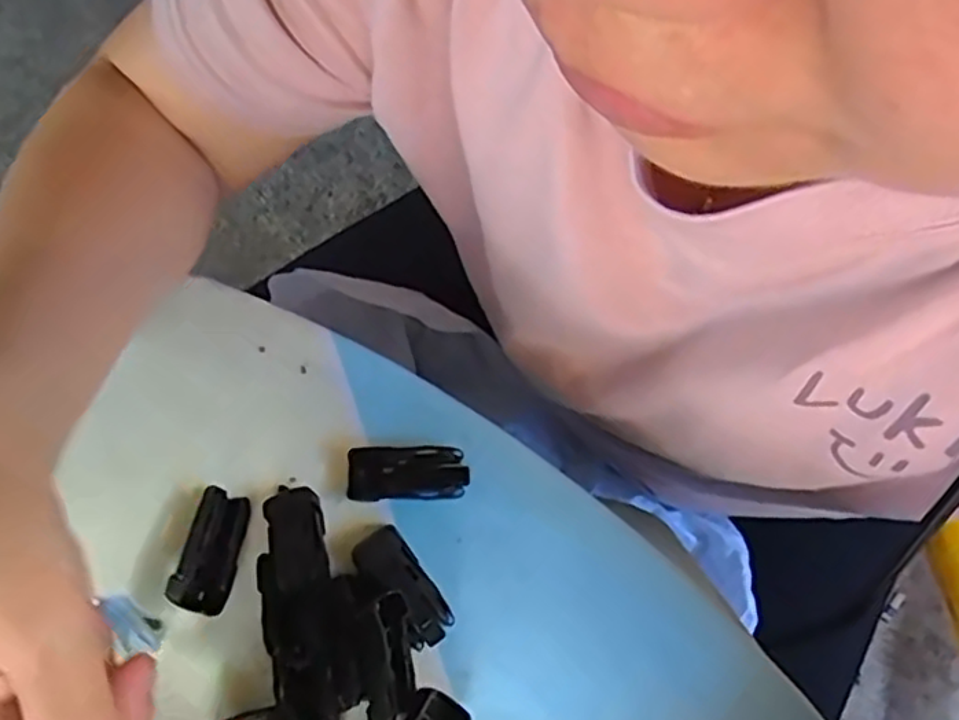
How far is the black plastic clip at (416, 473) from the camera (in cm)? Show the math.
Edge pixels: (347, 474), (469, 471)
Physical size ≈ 4.9 cm
Size in pixels = √((469 − 347)² + (474 − 471)²) = 122 px
Focal length ≈ 790 px
Distance from the camera = focal length × physical size / size in pixels = 790 × 4.9 / 122 = 31.7 cm
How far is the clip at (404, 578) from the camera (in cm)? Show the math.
Edge pixels: (366, 538), (440, 641)
Physical size ≈ 4.9 cm
Size in pixels = √((440 − 366)² + (641 − 538)²) = 127 px
Distance from the camera = focal length × physical size / size in pixels = 790 × 4.9 / 127 = 30.5 cm
